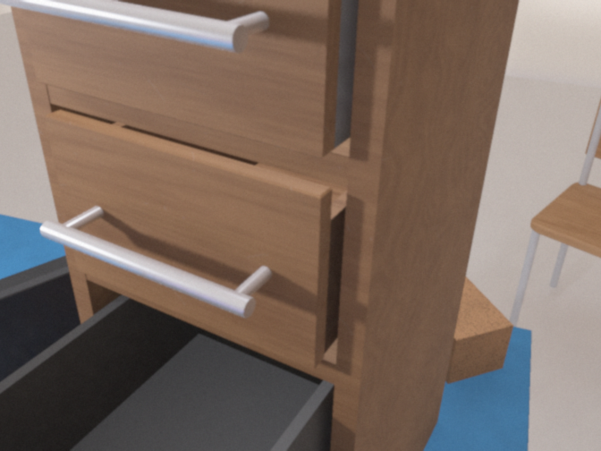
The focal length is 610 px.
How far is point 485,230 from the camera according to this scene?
2.731 m

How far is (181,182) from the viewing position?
33.9cm

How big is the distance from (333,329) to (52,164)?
0.707ft

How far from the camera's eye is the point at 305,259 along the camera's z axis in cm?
31.7

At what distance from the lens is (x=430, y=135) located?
13.35 inches

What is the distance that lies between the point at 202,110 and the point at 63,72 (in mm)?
96

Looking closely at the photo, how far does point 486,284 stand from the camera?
238.2 cm

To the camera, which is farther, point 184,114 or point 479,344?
point 479,344

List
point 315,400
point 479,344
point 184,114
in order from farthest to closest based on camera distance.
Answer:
point 479,344, point 315,400, point 184,114

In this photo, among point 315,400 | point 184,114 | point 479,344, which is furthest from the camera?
point 479,344

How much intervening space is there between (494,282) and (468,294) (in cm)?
172.6

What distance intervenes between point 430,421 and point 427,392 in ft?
0.278

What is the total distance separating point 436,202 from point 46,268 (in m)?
0.692

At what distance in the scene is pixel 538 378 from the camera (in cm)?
194.3

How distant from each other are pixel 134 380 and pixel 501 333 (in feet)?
1.410

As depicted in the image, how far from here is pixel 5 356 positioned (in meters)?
0.606

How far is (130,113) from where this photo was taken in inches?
13.90

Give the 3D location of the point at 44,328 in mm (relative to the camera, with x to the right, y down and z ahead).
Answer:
(-250, 101, 611)

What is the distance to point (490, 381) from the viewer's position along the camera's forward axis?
735 millimetres

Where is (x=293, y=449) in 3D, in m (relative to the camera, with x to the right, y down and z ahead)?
(-0.004, 0.135, 0.366)

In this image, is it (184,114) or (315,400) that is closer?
(184,114)

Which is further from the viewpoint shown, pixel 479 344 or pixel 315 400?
pixel 479 344

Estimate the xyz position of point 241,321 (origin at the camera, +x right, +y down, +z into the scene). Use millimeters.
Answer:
(-35, 58, 367)
